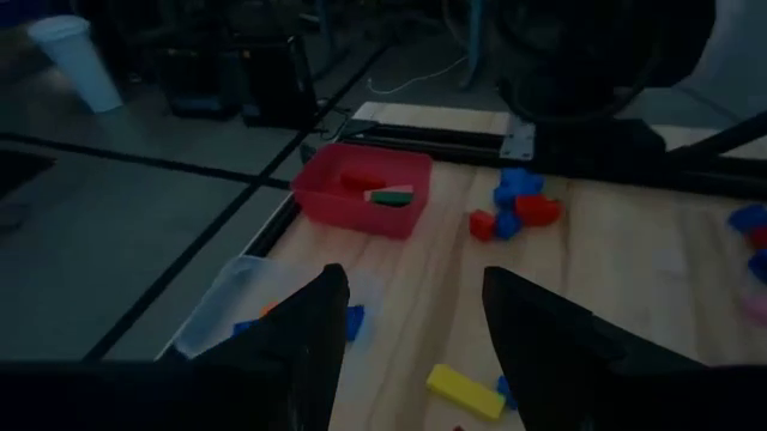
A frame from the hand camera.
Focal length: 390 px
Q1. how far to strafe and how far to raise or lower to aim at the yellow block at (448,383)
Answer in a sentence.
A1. I'd say 5.0 cm to the right and 22.5 cm down.

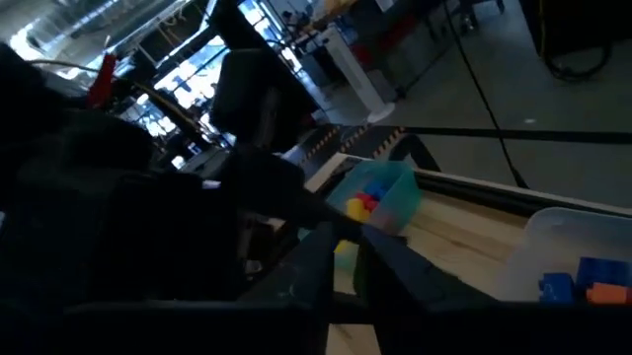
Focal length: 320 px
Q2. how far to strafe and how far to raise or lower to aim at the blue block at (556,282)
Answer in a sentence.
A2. I'd say 19.1 cm to the right and 12.2 cm down.

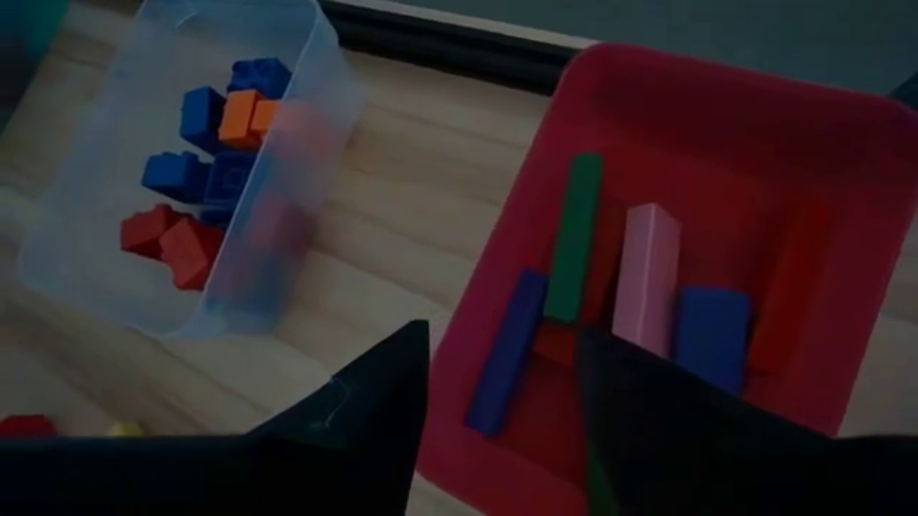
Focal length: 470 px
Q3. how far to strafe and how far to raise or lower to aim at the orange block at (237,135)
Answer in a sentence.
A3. I'd say 14.3 cm to the left and 2.9 cm up.

